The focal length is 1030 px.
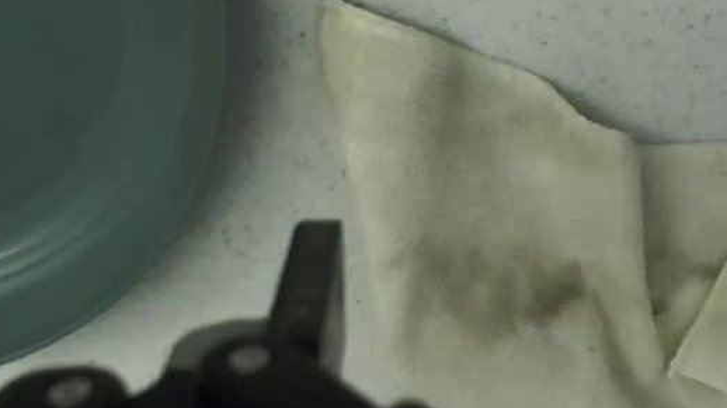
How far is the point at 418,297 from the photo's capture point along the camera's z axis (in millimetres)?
354

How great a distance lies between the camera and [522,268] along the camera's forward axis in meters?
0.340

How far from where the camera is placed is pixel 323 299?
5.22 inches

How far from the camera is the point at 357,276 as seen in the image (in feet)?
1.160

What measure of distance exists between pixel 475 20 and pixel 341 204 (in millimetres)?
77

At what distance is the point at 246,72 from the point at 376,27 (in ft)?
0.160

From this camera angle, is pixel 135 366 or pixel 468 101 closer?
pixel 468 101

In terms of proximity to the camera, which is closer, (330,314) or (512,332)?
(330,314)

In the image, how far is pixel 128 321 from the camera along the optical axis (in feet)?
1.210

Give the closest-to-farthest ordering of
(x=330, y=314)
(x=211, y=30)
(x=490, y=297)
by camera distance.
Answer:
1. (x=330, y=314)
2. (x=211, y=30)
3. (x=490, y=297)

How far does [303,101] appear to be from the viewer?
0.324m

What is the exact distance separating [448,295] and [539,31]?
9.8 cm

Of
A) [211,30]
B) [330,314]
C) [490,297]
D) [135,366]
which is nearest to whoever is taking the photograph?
[330,314]

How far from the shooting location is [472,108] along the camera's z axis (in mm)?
314

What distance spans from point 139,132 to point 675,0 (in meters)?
0.167

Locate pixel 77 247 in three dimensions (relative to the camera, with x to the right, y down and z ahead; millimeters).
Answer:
(-91, 13, 335)

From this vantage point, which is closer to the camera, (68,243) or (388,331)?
(68,243)

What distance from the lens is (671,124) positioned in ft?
1.050

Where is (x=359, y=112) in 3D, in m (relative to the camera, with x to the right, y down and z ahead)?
(-0.001, -0.028, 0.311)

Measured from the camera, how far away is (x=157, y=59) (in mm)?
308

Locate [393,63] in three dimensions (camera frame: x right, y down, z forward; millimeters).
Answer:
(9, -41, 300)

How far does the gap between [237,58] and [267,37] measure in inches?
0.47

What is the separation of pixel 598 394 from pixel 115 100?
0.630 ft
